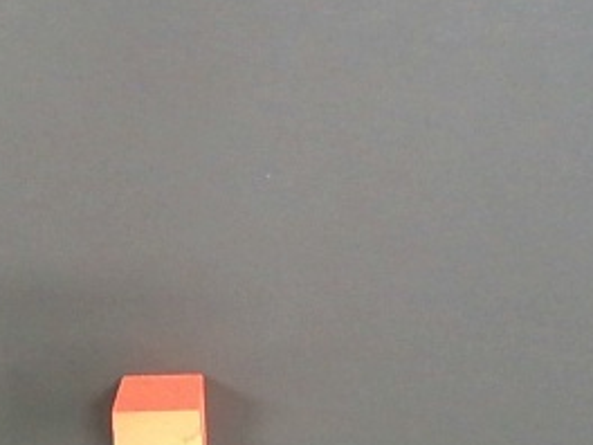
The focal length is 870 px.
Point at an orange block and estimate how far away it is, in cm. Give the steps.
Location: (158, 419)
Edges: (113, 433), (205, 433)
Size in pixels = 205 - 113 = 92 px
Real size ≈ 6.2 cm
Distance from the camera = focal length * real size / size in pixels = 870 * 6.2 / 92 = 58.6 cm
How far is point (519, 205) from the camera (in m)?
0.597
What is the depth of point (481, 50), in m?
0.574
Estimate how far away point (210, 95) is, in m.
0.590
